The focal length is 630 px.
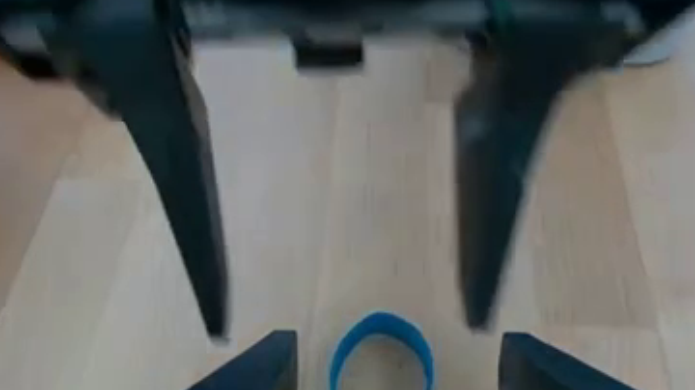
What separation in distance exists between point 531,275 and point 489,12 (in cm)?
13.7

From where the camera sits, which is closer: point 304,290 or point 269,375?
point 269,375

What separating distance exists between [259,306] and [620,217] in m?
0.168

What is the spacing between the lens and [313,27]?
0.168 metres

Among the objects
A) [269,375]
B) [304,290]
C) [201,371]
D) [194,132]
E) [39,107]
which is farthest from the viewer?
[39,107]

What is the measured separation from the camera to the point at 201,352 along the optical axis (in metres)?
0.252

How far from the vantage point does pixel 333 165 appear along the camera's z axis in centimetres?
31.5

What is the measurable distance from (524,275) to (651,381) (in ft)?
0.211

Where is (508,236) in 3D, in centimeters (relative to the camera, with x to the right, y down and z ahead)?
(4.0, 1.1, 15.7)

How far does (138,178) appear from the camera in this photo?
31.5 centimetres

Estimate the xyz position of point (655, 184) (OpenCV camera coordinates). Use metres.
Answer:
(0.145, -0.005, 0.298)

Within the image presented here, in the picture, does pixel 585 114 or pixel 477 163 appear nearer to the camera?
pixel 477 163

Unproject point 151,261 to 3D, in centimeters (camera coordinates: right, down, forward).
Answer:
(-9.0, 3.1, 28.2)

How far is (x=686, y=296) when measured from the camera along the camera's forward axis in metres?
0.260

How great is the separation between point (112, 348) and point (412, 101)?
0.195 meters

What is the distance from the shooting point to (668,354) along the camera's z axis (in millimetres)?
243

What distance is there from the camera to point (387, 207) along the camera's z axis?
11.66 inches

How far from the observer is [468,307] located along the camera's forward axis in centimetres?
16.2

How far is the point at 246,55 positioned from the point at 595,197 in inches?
8.24

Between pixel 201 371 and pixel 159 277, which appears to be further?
pixel 159 277

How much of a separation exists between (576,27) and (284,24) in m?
0.071

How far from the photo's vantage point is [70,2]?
0.140 meters

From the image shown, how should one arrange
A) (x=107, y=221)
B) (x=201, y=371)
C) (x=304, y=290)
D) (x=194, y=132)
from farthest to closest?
(x=107, y=221)
(x=304, y=290)
(x=201, y=371)
(x=194, y=132)
